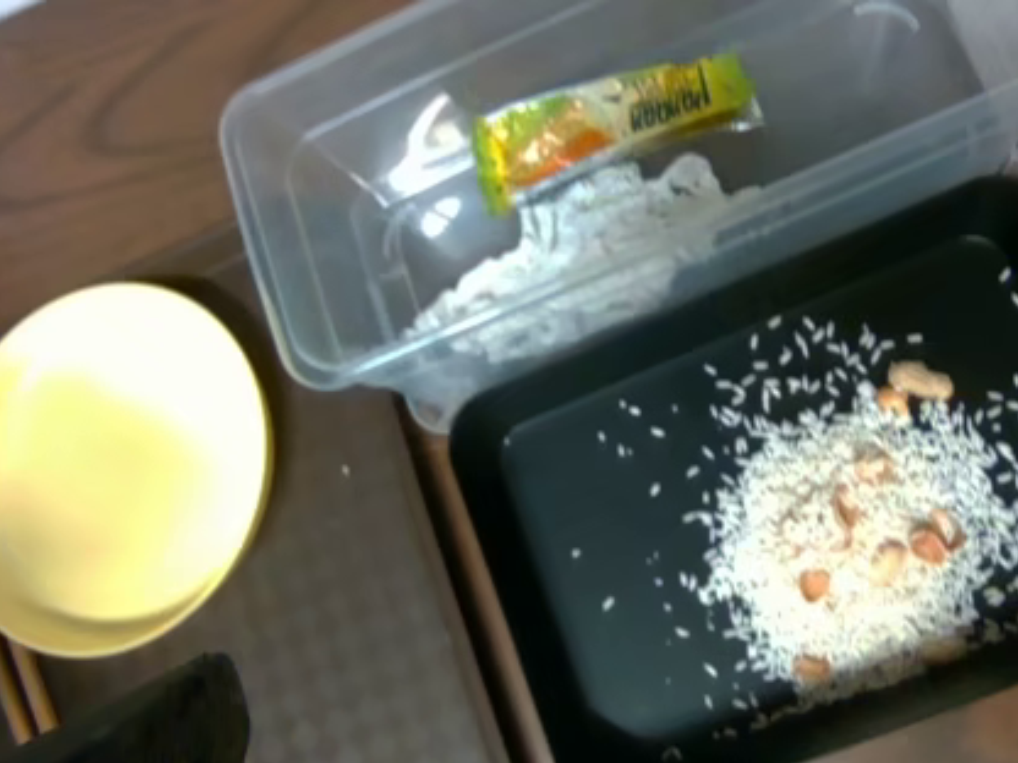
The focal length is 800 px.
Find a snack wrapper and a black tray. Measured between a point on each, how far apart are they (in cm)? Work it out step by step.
Snack wrapper: pixel (593, 123), depth ≈ 36.6 cm
Black tray: pixel (581, 539), depth ≈ 36.6 cm
Gap across the image ≈ 19.2 cm
Depth gap = 36.6 − 36.6 = 0.0 cm
Total distance = √(gap across the image² + depth gap²) = √(19.2² + 0.0²) = 19.2 cm
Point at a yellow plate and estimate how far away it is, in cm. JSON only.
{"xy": [104, 478], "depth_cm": 41.1}
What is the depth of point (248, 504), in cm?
39.4
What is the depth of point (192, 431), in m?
0.41
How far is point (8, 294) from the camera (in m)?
0.44
